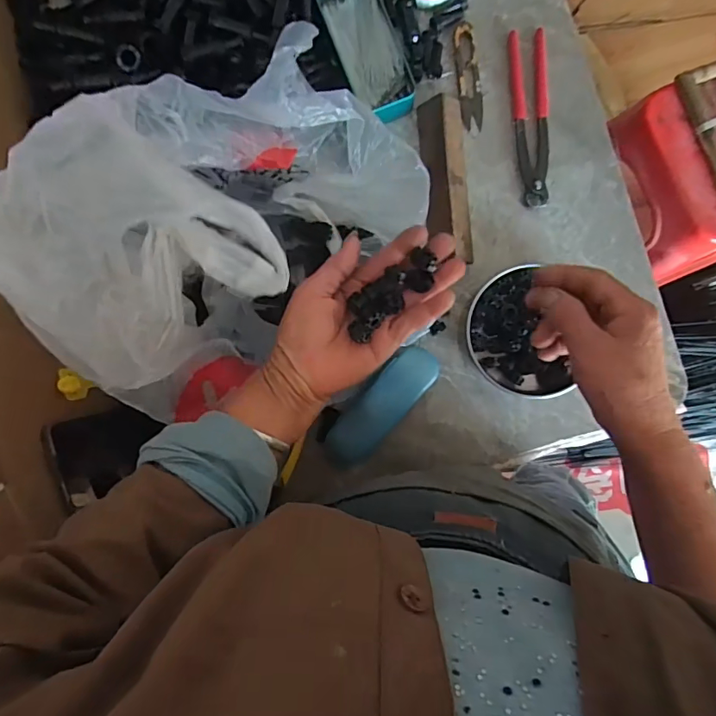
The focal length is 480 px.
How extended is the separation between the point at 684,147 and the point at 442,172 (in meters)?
0.627

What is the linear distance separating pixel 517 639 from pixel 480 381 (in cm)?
36.8

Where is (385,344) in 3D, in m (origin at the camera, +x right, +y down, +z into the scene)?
(0.021, -0.010, 0.374)

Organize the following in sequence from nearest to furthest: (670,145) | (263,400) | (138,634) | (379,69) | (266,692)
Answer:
1. (266,692)
2. (138,634)
3. (263,400)
4. (379,69)
5. (670,145)

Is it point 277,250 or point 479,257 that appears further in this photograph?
point 479,257

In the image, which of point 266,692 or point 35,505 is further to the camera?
point 35,505

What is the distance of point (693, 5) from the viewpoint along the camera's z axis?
1422 millimetres

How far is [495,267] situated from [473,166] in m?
0.122

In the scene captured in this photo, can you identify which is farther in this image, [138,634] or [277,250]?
[277,250]

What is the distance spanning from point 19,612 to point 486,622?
0.206 meters

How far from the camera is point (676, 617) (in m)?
0.200

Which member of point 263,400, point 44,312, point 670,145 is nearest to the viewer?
point 44,312

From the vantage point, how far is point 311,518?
23.5 cm

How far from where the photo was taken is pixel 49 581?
0.235m

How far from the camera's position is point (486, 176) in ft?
1.819

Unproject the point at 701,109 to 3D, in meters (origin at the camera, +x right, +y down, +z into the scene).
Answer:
(0.611, -0.441, 0.856)

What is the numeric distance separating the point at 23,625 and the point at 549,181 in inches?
23.57

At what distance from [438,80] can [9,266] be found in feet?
1.687

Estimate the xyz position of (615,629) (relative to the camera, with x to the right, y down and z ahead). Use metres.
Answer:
(0.104, 0.109, 0.194)

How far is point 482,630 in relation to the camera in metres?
0.202

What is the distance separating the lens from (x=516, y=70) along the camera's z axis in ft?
1.793

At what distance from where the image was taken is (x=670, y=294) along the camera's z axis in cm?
134.7

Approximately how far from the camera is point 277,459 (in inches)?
13.69
